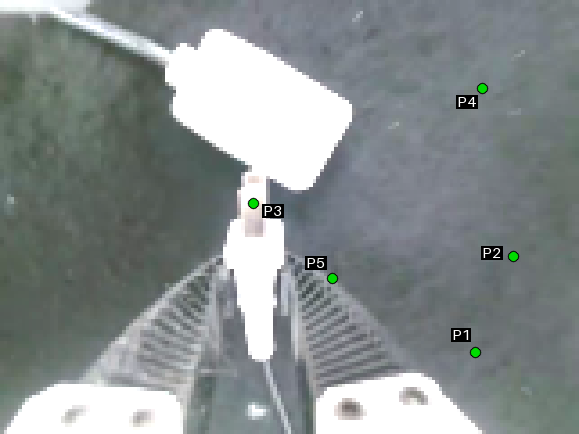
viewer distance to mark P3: 10.9 cm
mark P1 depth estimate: 15.5 cm
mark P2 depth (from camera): 15.2 cm
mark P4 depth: 14.4 cm
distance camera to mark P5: 14.9 cm
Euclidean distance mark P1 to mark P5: 6.1 cm
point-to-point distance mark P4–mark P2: 6.2 cm
